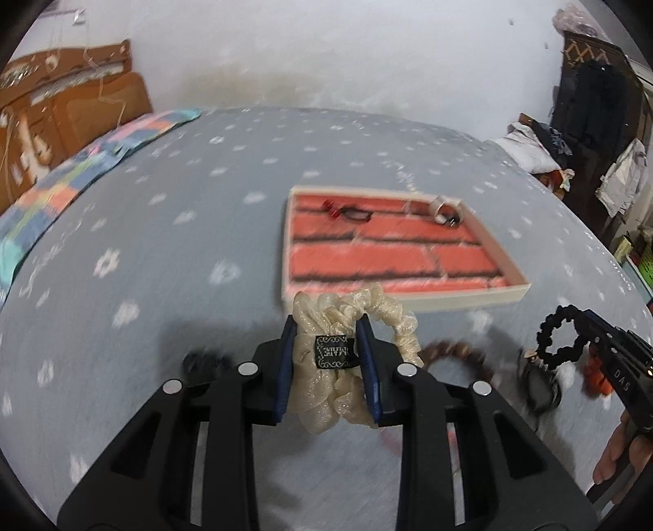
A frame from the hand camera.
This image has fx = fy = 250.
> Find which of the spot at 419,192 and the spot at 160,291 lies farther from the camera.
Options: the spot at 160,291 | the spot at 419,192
the spot at 419,192
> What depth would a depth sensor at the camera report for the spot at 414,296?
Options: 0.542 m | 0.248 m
0.248 m
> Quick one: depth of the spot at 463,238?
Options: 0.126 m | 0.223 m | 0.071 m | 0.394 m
0.394 m
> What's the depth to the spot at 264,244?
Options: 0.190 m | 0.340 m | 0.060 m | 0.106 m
0.340 m
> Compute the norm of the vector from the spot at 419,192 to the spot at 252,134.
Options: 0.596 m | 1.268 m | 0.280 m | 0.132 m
0.596 m
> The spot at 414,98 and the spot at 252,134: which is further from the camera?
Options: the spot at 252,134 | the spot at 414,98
the spot at 414,98
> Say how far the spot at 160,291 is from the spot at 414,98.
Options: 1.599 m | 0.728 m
1.599 m
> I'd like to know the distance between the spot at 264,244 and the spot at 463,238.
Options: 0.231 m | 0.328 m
0.328 m
